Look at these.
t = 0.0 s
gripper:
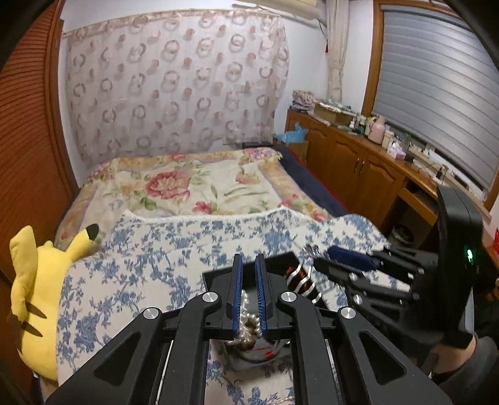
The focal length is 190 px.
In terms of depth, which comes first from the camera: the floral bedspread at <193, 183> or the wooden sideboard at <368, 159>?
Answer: The floral bedspread.
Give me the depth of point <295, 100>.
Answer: About 1.91 m.
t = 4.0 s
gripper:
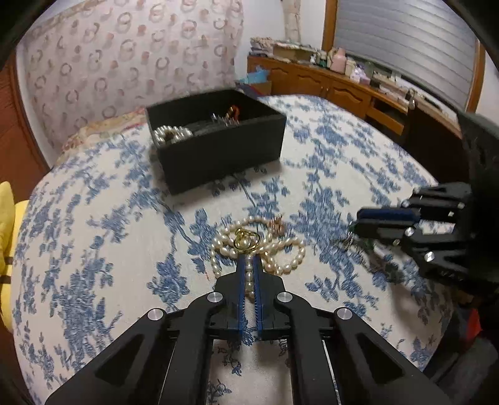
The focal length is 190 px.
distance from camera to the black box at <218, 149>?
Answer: About 0.16 m.
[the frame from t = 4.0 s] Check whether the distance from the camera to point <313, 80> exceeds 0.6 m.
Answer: Yes.
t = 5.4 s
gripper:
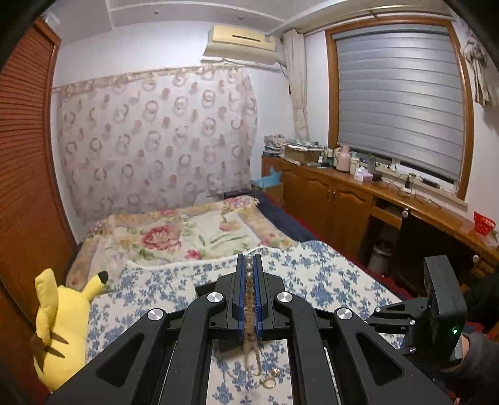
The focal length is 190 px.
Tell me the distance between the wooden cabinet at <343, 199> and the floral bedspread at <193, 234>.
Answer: About 1.18 m.
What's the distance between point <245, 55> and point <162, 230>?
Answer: About 2.09 m.
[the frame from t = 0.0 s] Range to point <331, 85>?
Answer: About 1.58 m.
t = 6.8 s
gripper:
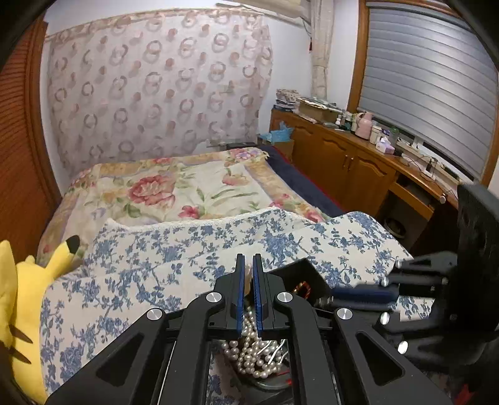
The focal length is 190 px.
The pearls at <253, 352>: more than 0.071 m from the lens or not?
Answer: Yes.
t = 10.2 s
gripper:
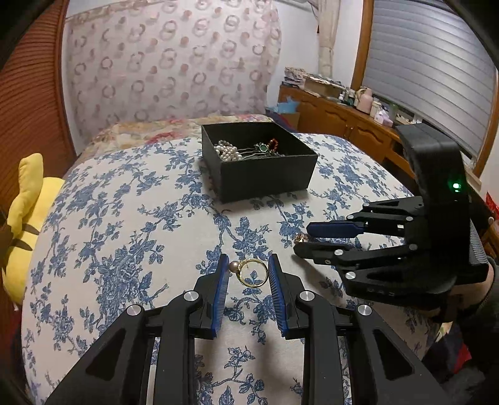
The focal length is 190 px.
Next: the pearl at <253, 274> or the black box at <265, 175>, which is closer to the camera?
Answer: The pearl.
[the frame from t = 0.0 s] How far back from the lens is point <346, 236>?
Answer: About 0.38 m.
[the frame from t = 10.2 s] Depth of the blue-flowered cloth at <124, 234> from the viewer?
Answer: About 0.18 m.
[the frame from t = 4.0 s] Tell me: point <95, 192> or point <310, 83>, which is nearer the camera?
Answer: Point <95, 192>.
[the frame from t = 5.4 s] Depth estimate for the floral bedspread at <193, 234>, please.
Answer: About 1.14 m.
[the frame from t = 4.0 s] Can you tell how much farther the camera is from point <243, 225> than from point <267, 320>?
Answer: About 0.09 m.
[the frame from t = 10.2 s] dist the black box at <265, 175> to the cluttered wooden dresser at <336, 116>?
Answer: About 1.59 m.
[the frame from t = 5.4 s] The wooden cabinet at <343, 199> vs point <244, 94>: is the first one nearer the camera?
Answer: Yes.
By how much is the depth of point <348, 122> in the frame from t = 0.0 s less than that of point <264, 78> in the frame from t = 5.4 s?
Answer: 0.50 m.
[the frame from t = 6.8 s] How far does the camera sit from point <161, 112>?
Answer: About 1.50 m.
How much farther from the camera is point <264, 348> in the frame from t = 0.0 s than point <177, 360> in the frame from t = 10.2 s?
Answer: 0.15 m.
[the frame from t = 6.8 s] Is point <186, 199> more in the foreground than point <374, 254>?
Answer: No.
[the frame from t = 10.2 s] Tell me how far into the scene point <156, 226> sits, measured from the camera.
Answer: About 0.19 m.
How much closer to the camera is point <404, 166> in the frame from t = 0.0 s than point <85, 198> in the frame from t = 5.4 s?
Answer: 0.53 m.
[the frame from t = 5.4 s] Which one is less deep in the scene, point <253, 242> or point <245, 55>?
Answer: Point <253, 242>.
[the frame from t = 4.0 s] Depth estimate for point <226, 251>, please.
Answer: About 0.14 m.
